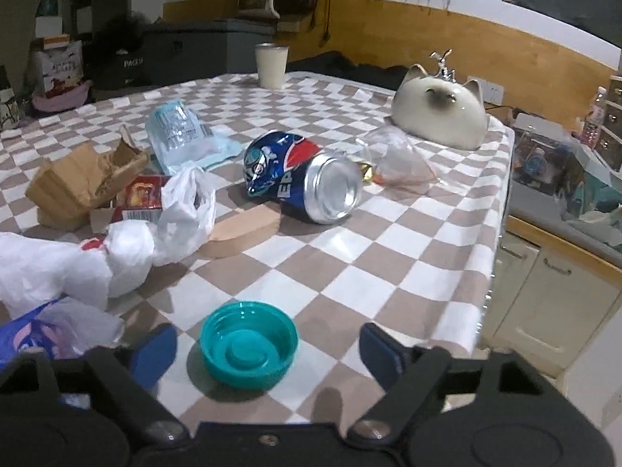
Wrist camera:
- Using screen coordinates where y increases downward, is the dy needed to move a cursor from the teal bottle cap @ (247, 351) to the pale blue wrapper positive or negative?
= negative
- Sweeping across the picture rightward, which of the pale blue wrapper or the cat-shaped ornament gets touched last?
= the cat-shaped ornament
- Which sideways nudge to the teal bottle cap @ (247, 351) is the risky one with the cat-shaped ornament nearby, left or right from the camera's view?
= right
